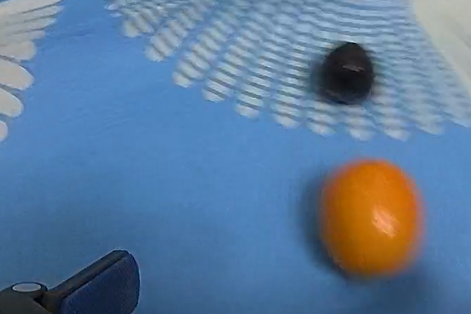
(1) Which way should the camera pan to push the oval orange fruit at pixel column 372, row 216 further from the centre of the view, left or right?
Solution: left
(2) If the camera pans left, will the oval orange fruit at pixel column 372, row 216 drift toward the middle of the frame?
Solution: no
